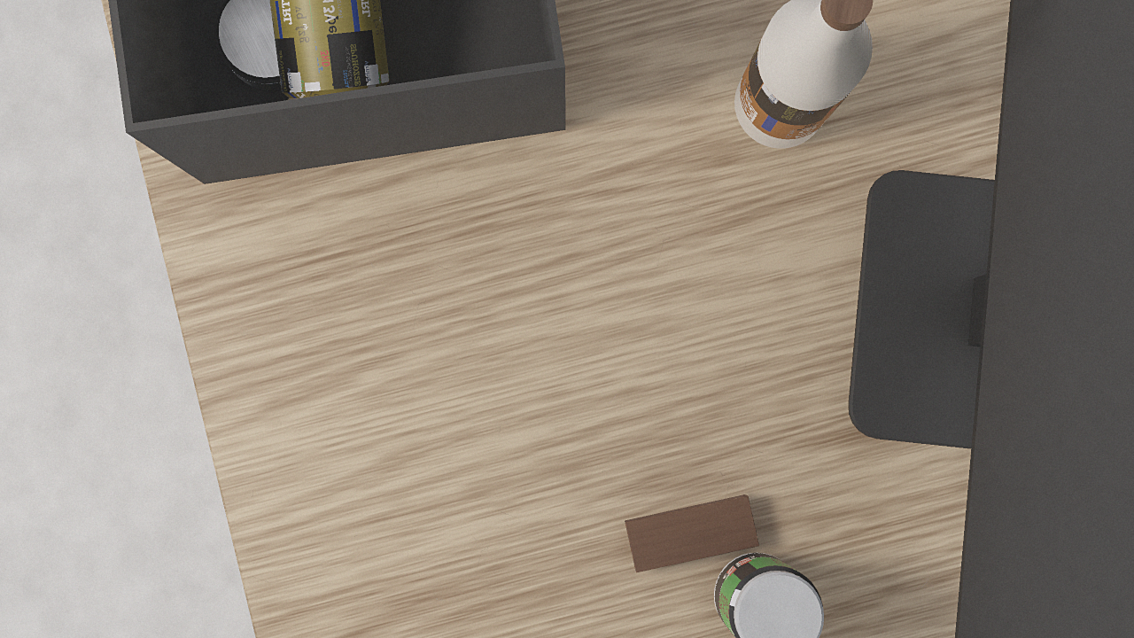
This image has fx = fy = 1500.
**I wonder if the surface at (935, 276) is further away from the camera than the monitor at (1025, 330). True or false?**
True

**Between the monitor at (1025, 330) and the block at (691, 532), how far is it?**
31.4 cm

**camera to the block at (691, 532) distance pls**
118.9 cm

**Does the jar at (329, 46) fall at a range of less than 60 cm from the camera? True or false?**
False

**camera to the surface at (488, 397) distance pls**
122.0 cm

